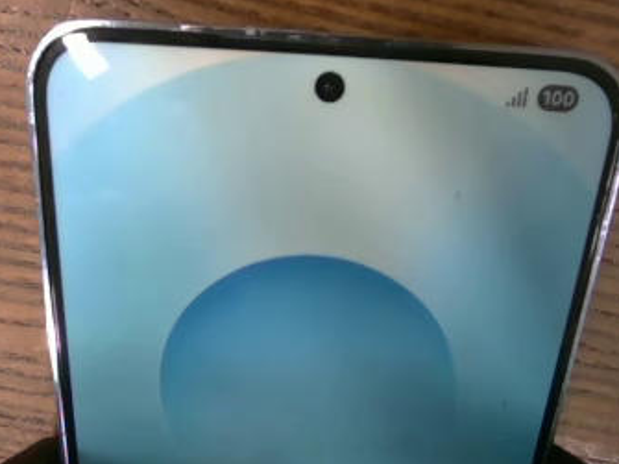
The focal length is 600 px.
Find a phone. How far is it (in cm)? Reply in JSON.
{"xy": [327, 198], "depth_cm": 7.3}
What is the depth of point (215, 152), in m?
0.071
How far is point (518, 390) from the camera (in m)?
0.084
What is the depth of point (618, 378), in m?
0.091
